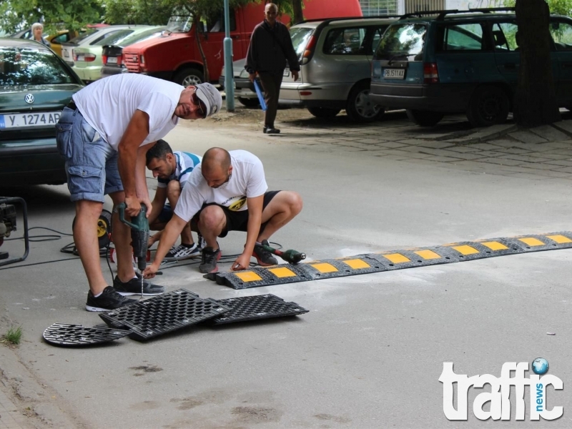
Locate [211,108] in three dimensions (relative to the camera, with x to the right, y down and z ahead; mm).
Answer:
(-450, -646, 5445)

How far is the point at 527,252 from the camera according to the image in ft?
22.6

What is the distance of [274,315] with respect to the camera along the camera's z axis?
17.5 ft

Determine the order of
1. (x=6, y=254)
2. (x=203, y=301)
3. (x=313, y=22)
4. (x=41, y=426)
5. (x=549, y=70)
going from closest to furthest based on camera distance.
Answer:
(x=41, y=426) → (x=203, y=301) → (x=6, y=254) → (x=549, y=70) → (x=313, y=22)

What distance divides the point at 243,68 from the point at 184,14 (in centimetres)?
311

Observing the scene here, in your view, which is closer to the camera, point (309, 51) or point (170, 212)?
point (170, 212)

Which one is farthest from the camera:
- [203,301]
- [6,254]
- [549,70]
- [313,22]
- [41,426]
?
[313,22]

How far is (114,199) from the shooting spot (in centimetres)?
610

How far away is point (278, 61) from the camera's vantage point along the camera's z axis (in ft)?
47.2

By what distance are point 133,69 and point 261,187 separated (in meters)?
14.2

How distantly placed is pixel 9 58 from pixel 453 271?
501 cm

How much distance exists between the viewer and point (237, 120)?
16750mm

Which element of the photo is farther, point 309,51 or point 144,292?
point 309,51

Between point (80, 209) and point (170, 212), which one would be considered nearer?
point (80, 209)

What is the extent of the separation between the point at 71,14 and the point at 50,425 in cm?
2322

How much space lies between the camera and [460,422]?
3.88m

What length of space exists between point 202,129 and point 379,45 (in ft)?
11.4

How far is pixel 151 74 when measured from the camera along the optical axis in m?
19.6

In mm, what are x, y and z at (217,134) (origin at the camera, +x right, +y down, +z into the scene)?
(-1150, -1329, 14922)

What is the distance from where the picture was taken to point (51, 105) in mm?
8383

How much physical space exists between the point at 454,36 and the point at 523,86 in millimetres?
1322

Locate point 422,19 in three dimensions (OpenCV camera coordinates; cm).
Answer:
(213, -305, 1399)

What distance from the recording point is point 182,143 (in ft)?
45.7
